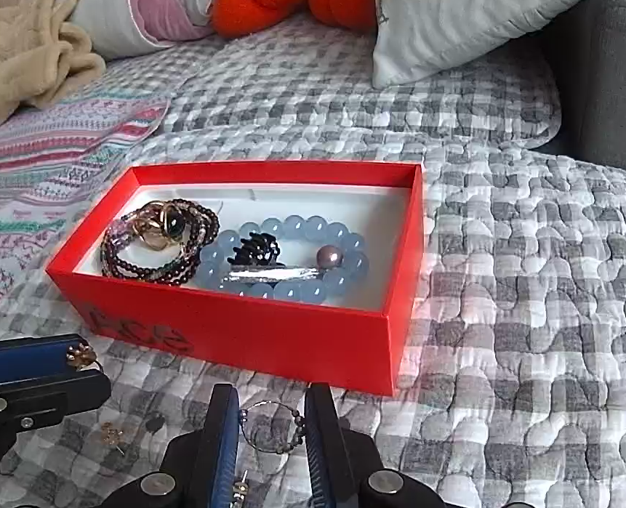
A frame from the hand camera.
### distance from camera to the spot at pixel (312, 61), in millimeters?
About 542 millimeters.

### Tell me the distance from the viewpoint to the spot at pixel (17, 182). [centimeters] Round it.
Around 58 centimeters.

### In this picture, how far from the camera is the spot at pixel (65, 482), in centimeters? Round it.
Depth: 17 centimeters.

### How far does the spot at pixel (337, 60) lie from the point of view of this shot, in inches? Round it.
Approximately 21 inches.

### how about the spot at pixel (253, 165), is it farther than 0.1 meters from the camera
Yes

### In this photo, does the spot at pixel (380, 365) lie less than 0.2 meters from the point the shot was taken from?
Yes

